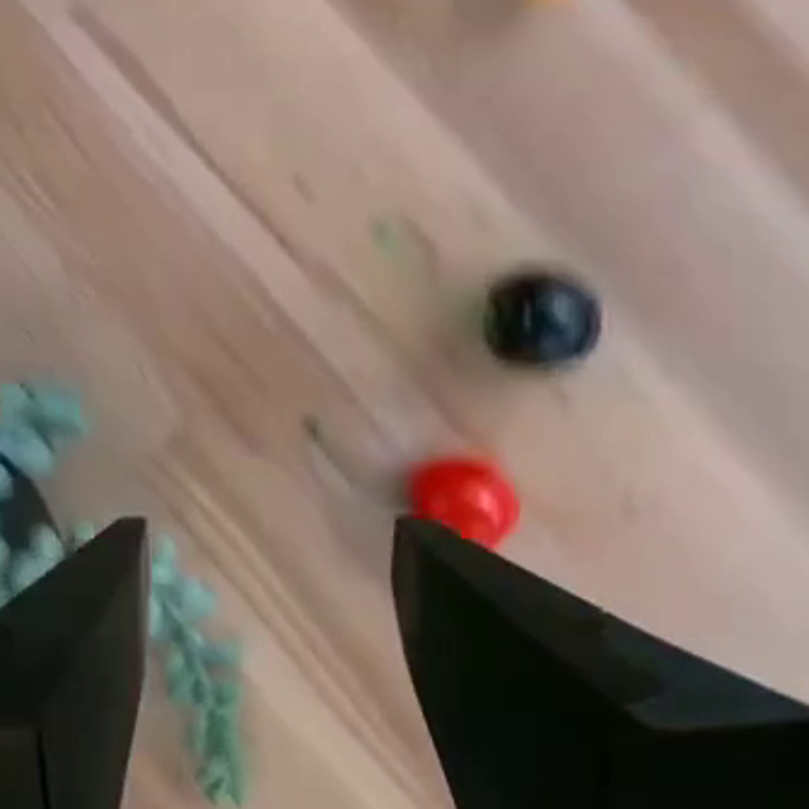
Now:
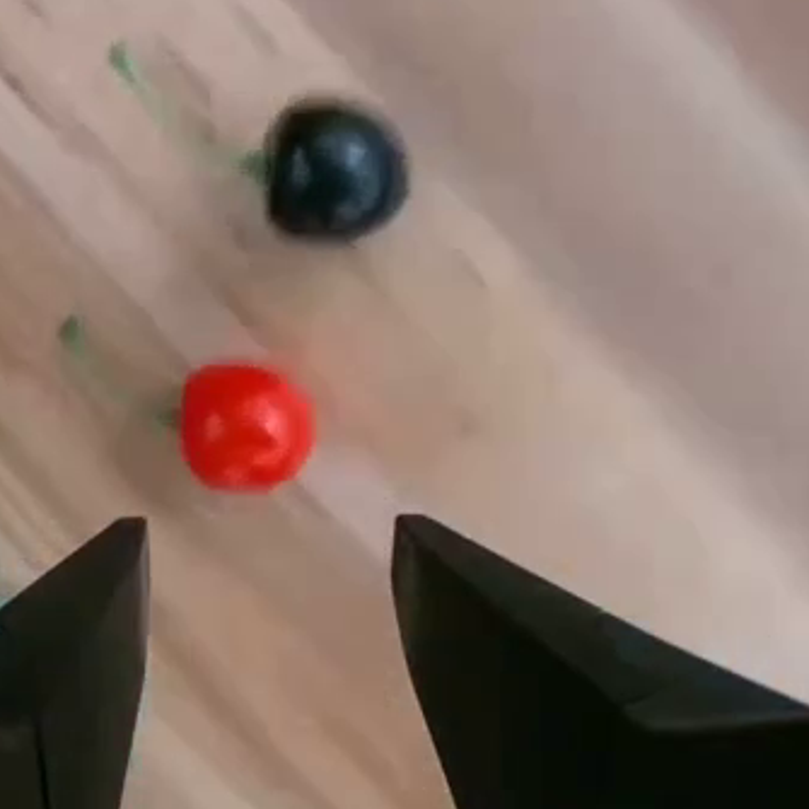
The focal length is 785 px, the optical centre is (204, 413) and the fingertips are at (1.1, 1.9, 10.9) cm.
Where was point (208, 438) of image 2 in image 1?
[438, 515]
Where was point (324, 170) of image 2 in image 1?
[540, 319]
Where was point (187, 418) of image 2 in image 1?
[416, 498]
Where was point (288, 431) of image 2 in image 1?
[498, 510]
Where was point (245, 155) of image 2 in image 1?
[465, 303]
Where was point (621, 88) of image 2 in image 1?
[768, 270]
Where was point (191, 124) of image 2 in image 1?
[424, 279]
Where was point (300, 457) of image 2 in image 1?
[508, 530]
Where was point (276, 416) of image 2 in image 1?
[489, 499]
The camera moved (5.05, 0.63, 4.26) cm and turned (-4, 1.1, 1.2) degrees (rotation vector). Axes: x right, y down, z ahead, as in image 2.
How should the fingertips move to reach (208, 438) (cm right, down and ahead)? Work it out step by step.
In image 1: (438, 515)
Lens distortion: small
Corrected for the turn = (438, 515) rotated by (4, -1.1, -1.2) degrees = (422, 455)
Shift in x = 422 − 208 = 214 px
Pixels from centre = 422 − 204 = 218 px
Depth = (focal length × move right − pixels from centre × move ahead) ÷ shift = (785 × 5.05 − 218 × 4.26) ÷ 214 = (3964.25 − 928.68) ÷ 214 = 3035.57 ÷ 214 = 14.2 cm
Right of the camera = (x − centre x) × depth ÷ focal length = (208 − 204) × 14.2 ÷ 785 = 0.1 cm
Down from the camera = (y − centre y) × depth ÷ focal length = (438 − 413) × 14.2 ÷ 785 = 0.5 cm
Offset = (right, down, depth) − fingertips = (0.1, 0.5, 14.2) − (1.1, 1.9, 10.9) = (-1.0, -1.4, 3.3) cm
Between the fingers? no
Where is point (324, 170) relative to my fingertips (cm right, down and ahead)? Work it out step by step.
In image 1: (540, 319)
Lens distortion: small
Corrected for the turn = (540, 319) rotated by (4, -1.1, -1.2) degrees = (523, 257)
Shift in x = 523 − 324 = 199 px
Pixels from centre = 523 − 204 = 319 px
Depth = (focal length × move right − pixels from centre × move ahead) ÷ shift = (785 × 5.05 − 319 × 4.26) ÷ 199 = (3964.25 − 1358.94) ÷ 199 = 2605.31 ÷ 199 = 13.1 cm
Right of the camera = (x − centre x) × depth ÷ focal length = (324 − 204) × 13.1 ÷ 785 = 2.0 cm
Down from the camera = (y − centre y) × depth ÷ focal length = (170 − 413) × 13.1 ÷ 785 = -4.1 cm
Offset = (right, down, depth) − fingertips = (2.0, -4.1, 13.1) − (1.1, 1.9, 10.9) = (0.9, -6.0, 2.2) cm
Between the fingers? no
